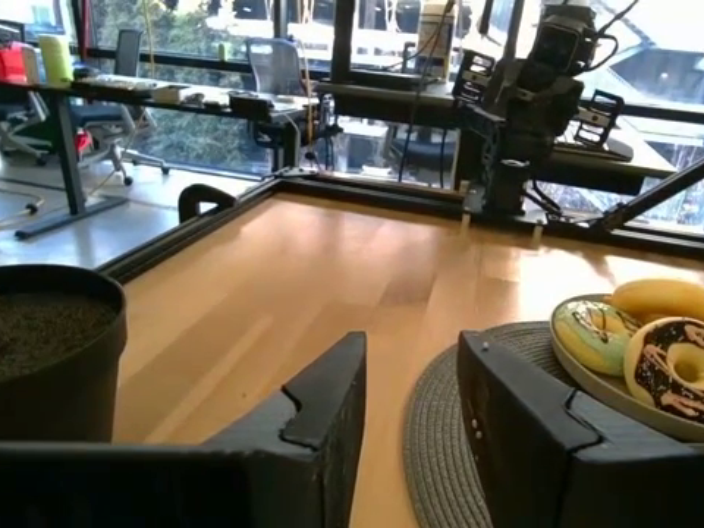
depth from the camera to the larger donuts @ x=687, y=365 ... 33 cm
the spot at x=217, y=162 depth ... 421 cm
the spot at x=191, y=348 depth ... 38 cm
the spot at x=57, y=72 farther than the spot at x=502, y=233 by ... 177 cm
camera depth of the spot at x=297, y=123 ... 255 cm
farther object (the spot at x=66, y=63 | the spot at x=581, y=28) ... The spot at x=66, y=63
